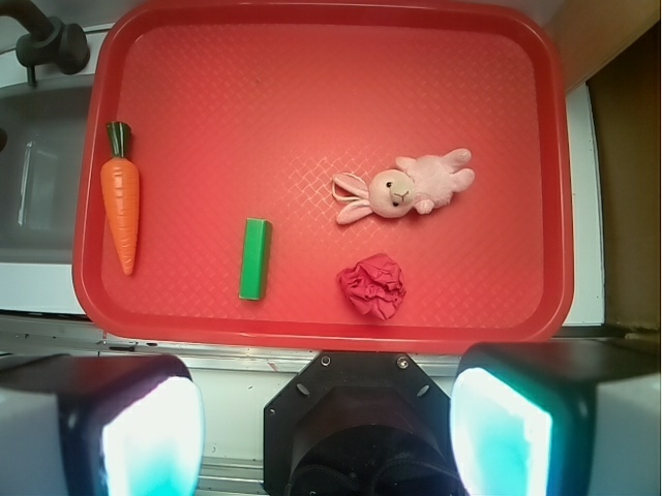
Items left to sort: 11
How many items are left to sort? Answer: 11 items
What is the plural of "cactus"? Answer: Cacti or cactuses
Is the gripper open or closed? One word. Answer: Open
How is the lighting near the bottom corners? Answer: Very bright, with a bluish-green glow
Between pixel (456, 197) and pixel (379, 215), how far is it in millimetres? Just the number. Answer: 69
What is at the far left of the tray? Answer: It is an orange toy carrot with a dark green top.
